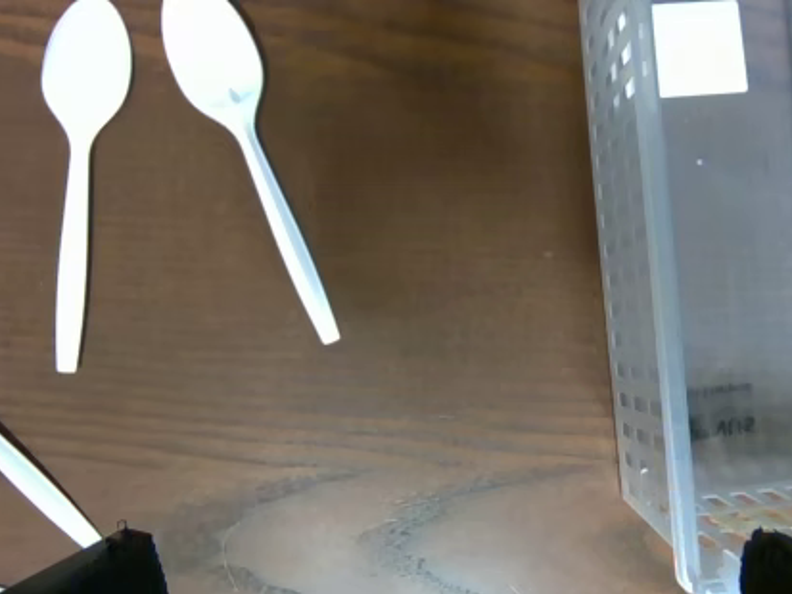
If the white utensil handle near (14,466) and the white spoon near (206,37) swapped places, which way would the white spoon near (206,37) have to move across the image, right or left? left
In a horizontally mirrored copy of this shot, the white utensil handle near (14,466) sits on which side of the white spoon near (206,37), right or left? right
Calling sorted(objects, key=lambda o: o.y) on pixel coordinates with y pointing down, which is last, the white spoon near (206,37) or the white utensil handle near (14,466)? the white utensil handle
